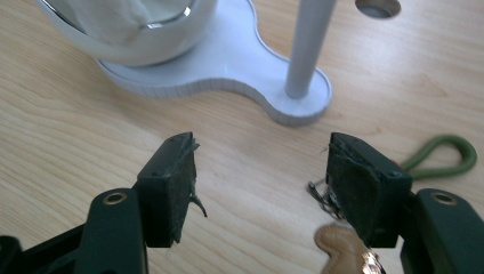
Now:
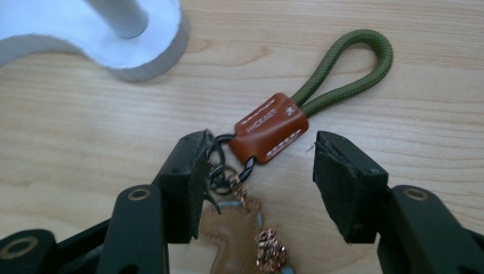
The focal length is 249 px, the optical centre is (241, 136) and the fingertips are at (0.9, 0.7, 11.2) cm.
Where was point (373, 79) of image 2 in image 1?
[461, 170]
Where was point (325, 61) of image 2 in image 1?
[425, 149]
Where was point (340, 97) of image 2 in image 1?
[431, 174]
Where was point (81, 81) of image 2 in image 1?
[249, 115]
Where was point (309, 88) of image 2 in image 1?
[412, 163]
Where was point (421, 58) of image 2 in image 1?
out of view
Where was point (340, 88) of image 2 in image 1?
[431, 169]
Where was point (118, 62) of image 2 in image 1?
[285, 110]
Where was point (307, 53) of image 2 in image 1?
[408, 139]
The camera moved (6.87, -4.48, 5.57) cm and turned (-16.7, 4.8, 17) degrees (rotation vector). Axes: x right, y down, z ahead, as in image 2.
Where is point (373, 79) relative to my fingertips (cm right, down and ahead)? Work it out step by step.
Match in image 1: (461, 170)
Lens distortion: small
Corrected for the turn = (461, 170) rotated by (16.7, -4.8, -17) degrees = (424, 37)
Disparity in x = 424 - 373 = 51 px
Pixels from centre = 424 - 241 = 183 px
Depth = (focal length · move right - pixels from centre · move ahead) / disparity = (249 · 6.87 - 183 · 5.57) / 51 = (1710.63 - 1019.31) / 51 = 691.32 / 51 = 13.6 cm
Right of the camera = (x - centre x) · depth / focal length = (373 - 241) · 13.6 / 249 = 7.2 cm
Down from the camera = (y - centre y) · depth / focal length = (79 - 136) · 13.6 / 249 = -3.1 cm
From the fingertips = (right, down, depth) - fingertips = (7.2, -3.1, 13.6) - (0.9, 0.7, 11.2) = (6.3, -3.8, 2.4) cm
If I closed now, would that point be between the fingertips? no
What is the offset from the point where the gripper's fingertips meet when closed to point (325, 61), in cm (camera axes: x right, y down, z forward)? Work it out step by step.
Match in image 1: (425, 149)
Lens distortion: small
Corrected for the turn = (425, 149) rotated by (16.7, -4.8, -17) degrees = (389, 25)
Disparity in x = 389 - 325 = 64 px
Pixels from centre = 389 - 241 = 148 px
Depth = (focal length · move right - pixels from centre · move ahead) / disparity = (249 · 6.87 - 148 · 5.57) / 64 = (1710.63 - 824.36) / 64 = 886.27 / 64 = 13.8 cm
Right of the camera = (x - centre x) · depth / focal length = (325 - 241) · 13.8 / 249 = 4.7 cm
Down from the camera = (y - centre y) · depth / focal length = (61 - 136) · 13.8 / 249 = -4.2 cm
From the fingertips = (right, down, depth) - fingertips = (4.7, -4.2, 13.8) - (0.9, 0.7, 11.2) = (3.8, -4.9, 2.6) cm
If I closed now, would that point be between the fingertips? no
